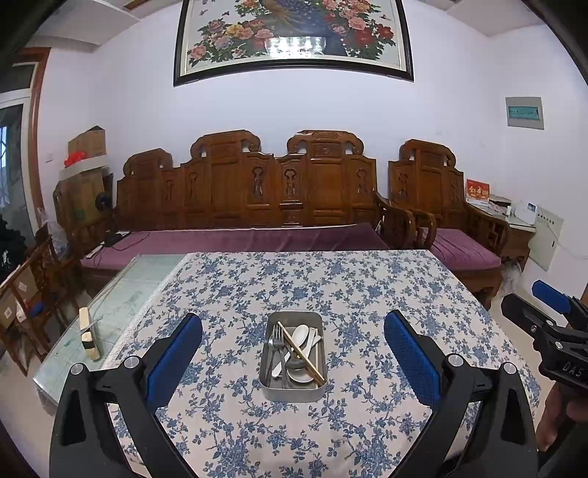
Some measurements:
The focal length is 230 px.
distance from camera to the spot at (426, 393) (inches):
2.4
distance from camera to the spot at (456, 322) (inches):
19.5
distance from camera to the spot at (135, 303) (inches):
23.4
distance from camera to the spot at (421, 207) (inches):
58.0
